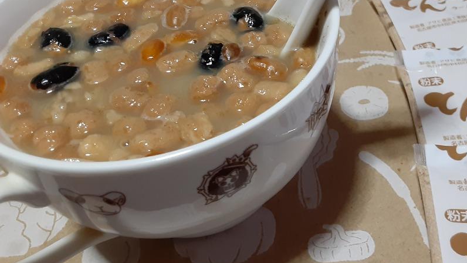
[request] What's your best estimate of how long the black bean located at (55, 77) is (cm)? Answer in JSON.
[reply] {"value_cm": 1.5}
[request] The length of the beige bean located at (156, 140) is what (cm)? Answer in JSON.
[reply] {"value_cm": 1.3}
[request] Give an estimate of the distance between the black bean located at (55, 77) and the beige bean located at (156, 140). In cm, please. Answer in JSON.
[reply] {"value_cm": 4.5}
